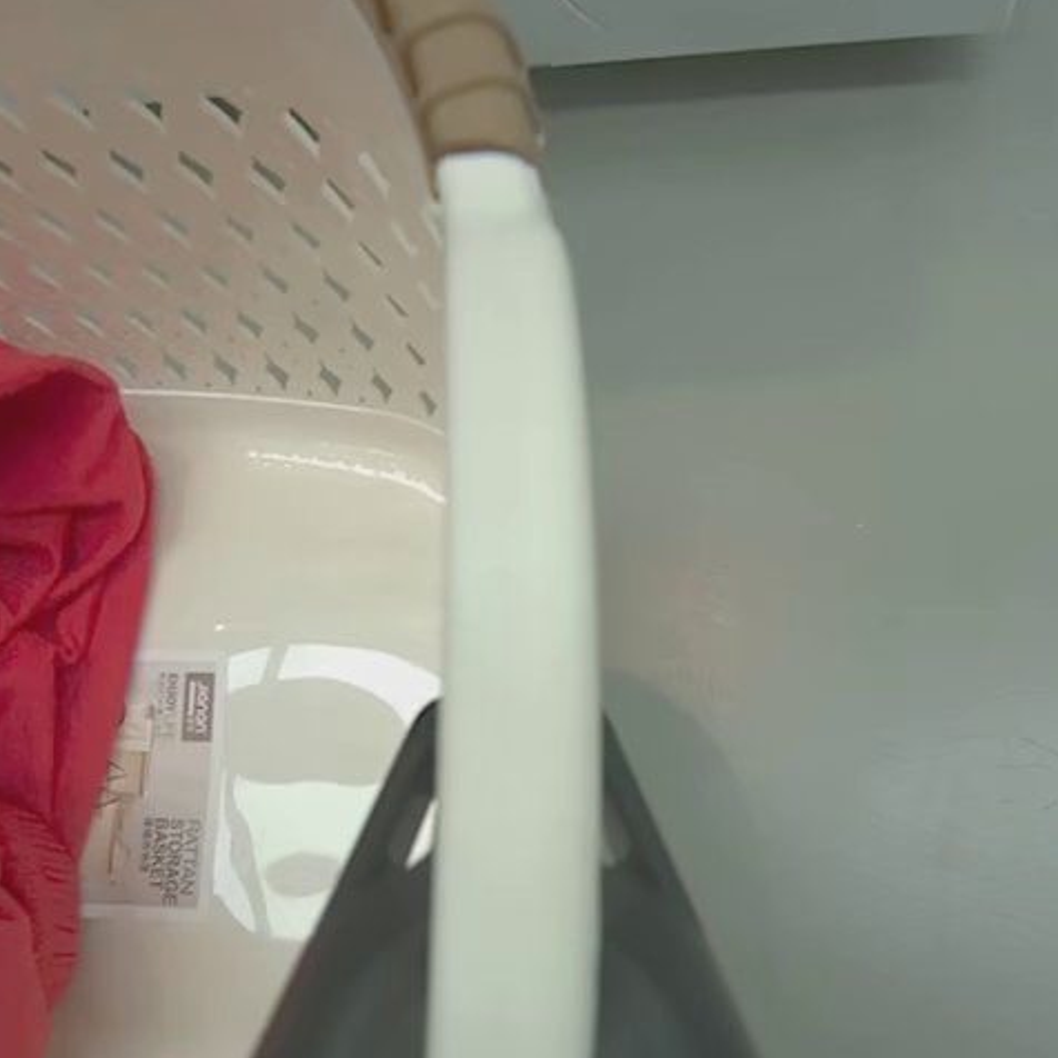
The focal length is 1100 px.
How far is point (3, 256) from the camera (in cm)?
18.1
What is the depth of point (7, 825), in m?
0.189
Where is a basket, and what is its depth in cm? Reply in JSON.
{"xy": [43, 72], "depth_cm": 14.6}
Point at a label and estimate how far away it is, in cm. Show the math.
Pixel: (152, 839)
Edge pixels: (144, 908), (157, 655)
Size in the image = √((157 - 144)² + (908 - 655)²) = 253 px
Actual size ≈ 4.9 cm
Distance from the camera = focal length × actual size / size in the image = 1100 × 4.9 / 253 = 21.3 cm
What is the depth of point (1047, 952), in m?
0.205
